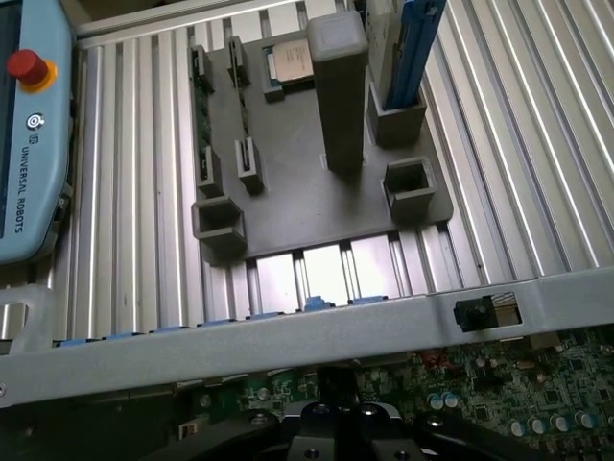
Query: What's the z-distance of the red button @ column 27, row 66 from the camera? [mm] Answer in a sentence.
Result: The distance from the camera to the red button @ column 27, row 66 is 333 mm.
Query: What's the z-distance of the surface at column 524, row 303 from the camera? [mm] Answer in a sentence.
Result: The distance from the camera to the surface at column 524, row 303 is 117 mm.
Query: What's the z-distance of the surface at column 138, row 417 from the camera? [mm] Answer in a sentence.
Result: The distance from the camera to the surface at column 138, row 417 is 214 mm.
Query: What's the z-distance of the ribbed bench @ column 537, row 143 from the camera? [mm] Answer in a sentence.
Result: The distance from the camera to the ribbed bench @ column 537, row 143 is 318 mm.
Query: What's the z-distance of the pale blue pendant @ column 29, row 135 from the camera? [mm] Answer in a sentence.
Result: The distance from the camera to the pale blue pendant @ column 29, row 135 is 333 mm.
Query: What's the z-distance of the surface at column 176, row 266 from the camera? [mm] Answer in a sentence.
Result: The distance from the camera to the surface at column 176, row 266 is 321 mm.
